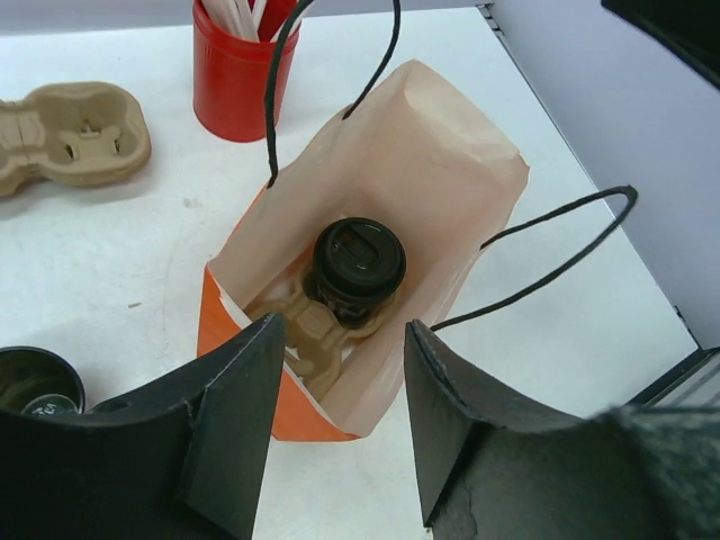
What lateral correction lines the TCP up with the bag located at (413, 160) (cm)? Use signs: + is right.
4.7
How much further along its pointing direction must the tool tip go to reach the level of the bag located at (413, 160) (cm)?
21.9
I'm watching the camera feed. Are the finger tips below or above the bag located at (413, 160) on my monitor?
below
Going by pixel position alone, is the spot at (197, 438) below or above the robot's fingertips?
below
